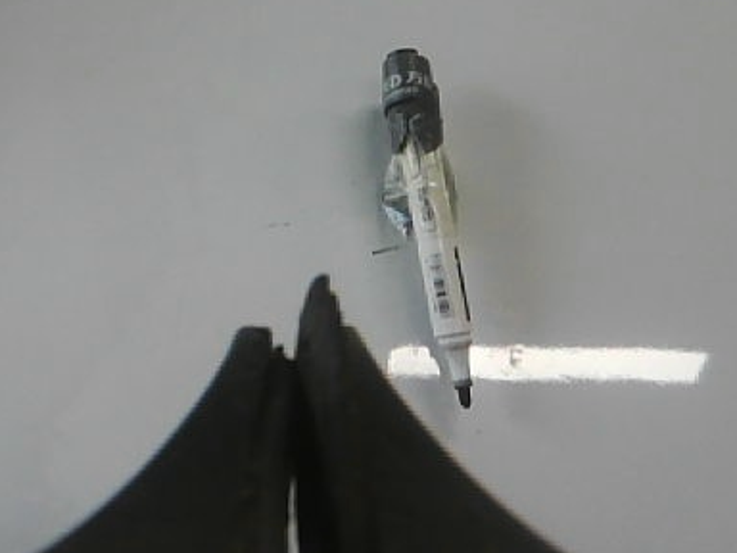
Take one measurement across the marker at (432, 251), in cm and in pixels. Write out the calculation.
True span ≈ 13.2 cm
Edge pixels: (402, 48), (453, 384)
Apparent span = √((453 − 402)² + (384 − 48)²) = 340 px
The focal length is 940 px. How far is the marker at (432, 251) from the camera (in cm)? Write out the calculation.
Depth = focal length × true span ÷ apparent span = 940 × 13.2 ÷ 340 = 36.5 cm
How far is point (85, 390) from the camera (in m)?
0.370
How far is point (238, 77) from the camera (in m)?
0.403
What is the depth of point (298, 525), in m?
0.110
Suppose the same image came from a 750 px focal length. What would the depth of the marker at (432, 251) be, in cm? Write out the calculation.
Depth = focal length × true span ÷ apparent span = 750 × 13.2 ÷ 340 = 29.1 cm
